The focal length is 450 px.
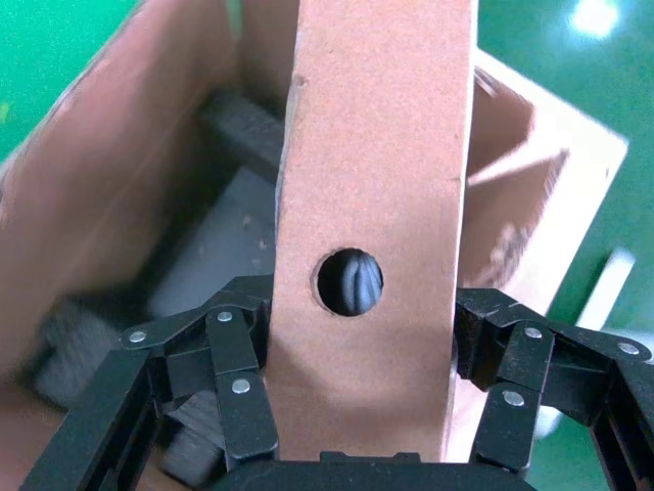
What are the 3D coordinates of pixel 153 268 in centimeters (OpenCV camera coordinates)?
(-18.7, 2.5, 47.7)

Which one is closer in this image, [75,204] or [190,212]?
[75,204]

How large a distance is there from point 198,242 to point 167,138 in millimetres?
126

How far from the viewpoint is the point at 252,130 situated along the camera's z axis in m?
0.42

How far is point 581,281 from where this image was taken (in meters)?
0.52

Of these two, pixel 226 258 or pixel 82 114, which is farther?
pixel 226 258

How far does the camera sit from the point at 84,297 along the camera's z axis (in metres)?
0.41

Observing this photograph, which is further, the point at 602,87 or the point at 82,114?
the point at 602,87

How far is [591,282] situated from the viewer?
52.0 centimetres

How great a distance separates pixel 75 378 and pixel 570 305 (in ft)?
1.72

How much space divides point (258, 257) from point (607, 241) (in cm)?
40.8

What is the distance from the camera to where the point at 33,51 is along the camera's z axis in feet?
1.56

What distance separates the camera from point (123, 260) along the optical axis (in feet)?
1.47

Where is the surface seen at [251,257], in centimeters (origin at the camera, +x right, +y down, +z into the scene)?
(-8.4, 1.3, 49.6)

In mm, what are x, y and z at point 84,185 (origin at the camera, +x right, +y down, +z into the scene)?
(-187, -46, 339)

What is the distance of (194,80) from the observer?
39.2 cm

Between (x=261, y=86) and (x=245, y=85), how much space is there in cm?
1.7

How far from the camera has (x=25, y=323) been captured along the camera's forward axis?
1.207 feet

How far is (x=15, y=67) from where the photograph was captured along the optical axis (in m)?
0.47

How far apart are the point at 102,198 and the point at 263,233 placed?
0.568 ft

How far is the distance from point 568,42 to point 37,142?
56.2 cm
